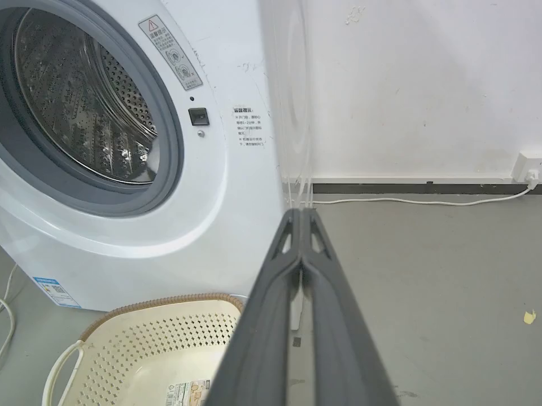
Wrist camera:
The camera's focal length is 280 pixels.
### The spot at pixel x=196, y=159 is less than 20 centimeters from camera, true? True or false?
false

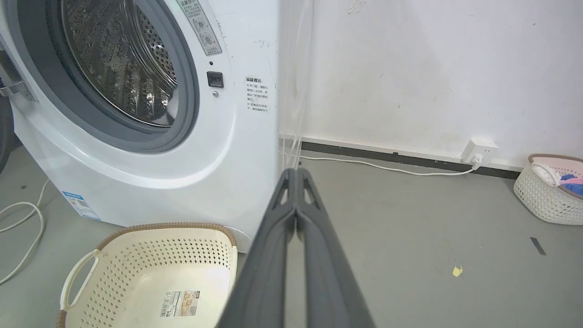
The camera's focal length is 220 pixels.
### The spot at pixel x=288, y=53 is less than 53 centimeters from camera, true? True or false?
true

